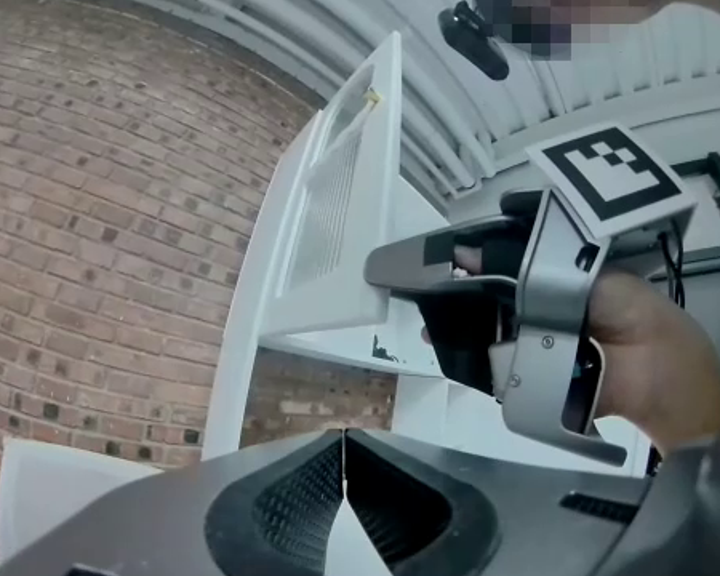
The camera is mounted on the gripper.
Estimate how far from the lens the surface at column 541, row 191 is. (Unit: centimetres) About 9.3 centimetres
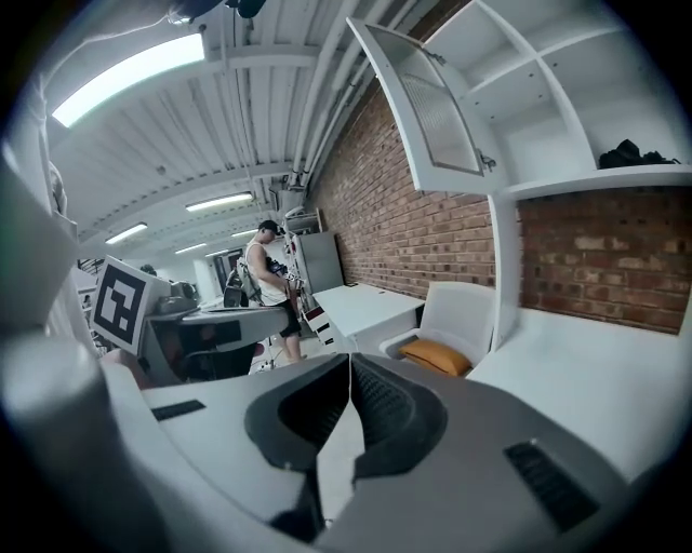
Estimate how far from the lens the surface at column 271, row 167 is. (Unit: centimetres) About 234.2 centimetres
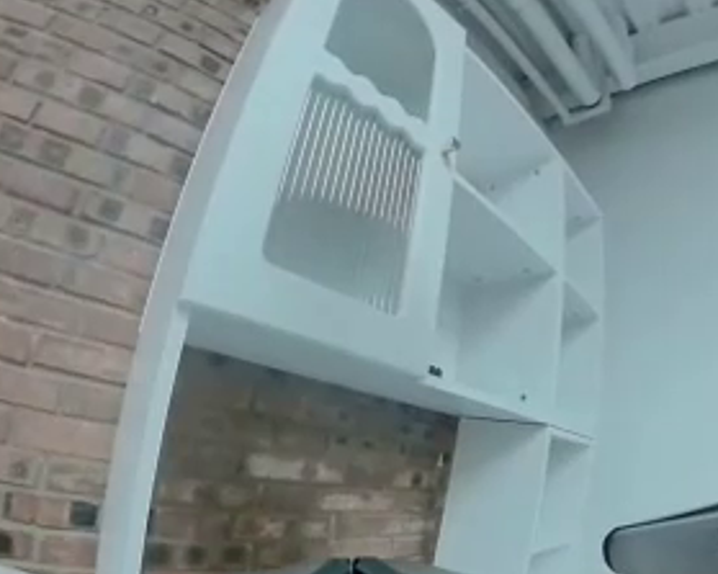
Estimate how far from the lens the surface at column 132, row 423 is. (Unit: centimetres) About 33.5 centimetres
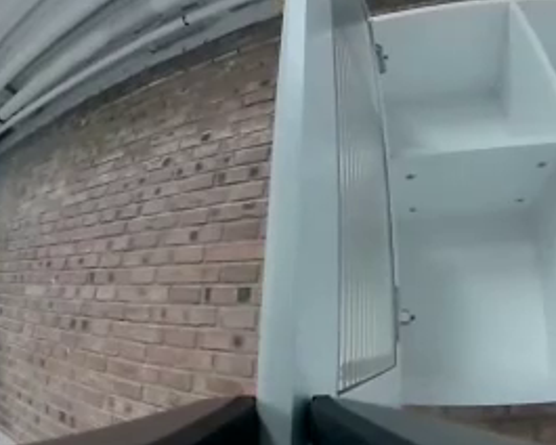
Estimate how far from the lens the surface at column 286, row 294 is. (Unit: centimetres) About 11.0 centimetres
